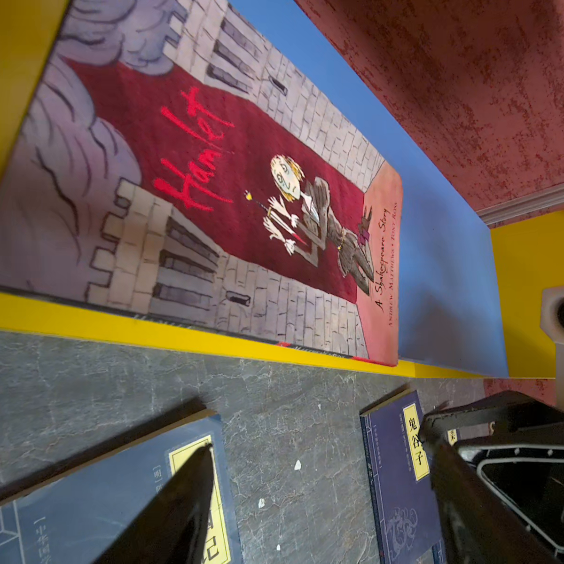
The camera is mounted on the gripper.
Taking the book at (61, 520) as reference, does the cover at (196, 200) lie to the right or left of it in the picture?
Right
in this photo, which way does the book have to slide to end up at the yellow label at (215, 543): right or left?
Right
The yellow label stays where it is. Does the cover at (196, 200) need to move up or down in the image to get there?
Down
in terms of distance from the camera, is the yellow label farther or closer than the cover at (196, 200)?
Farther
For the book to reach the cover at (196, 200), which vertical direction in the image does it need to move?
Up
in terms of distance from the camera, is the cover at (196, 200) farther or closer than the book?
Closer
